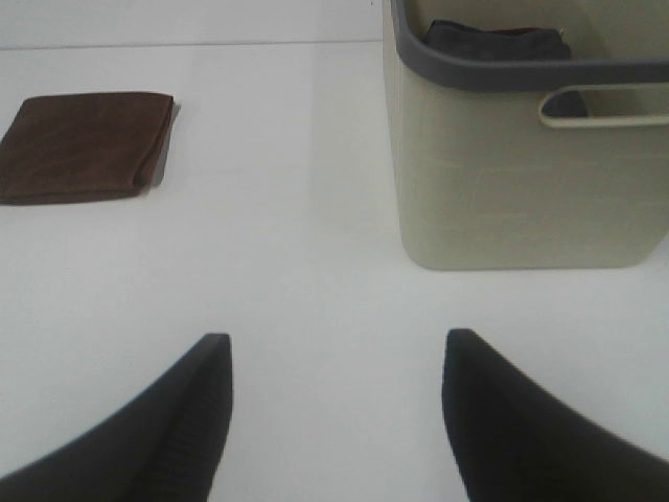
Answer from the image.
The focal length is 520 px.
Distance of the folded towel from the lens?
55.3 centimetres.

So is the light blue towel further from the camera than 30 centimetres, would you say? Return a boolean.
This image doesn't seem to have a light blue towel in it.

